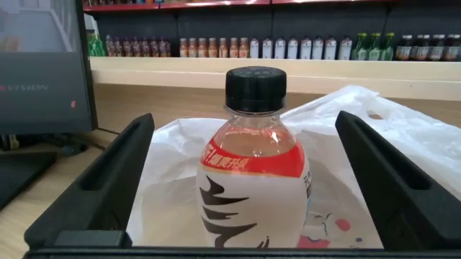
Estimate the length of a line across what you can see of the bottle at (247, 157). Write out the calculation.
Real span ≈ 5.5 cm
Edges: (200, 157), (305, 157)
Span in pixels = 305 − 200 = 105 px
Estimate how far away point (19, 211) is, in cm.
32.6
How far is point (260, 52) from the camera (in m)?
1.698
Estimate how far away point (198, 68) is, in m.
0.299
